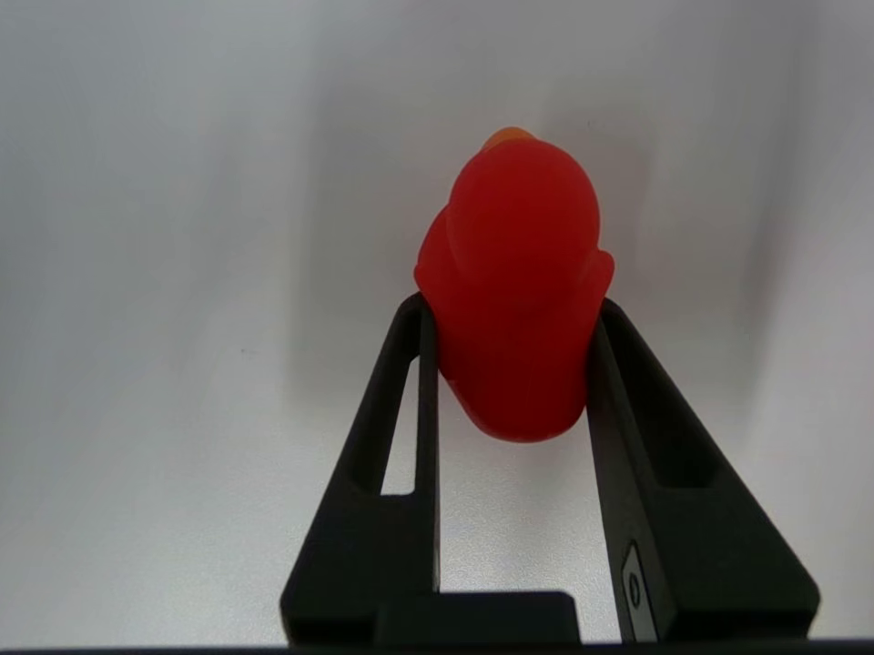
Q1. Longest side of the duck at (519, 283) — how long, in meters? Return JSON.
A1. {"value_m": 0.053}

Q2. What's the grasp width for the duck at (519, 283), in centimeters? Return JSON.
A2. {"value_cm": 3.5}

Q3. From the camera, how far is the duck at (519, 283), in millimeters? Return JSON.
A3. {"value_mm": 95}

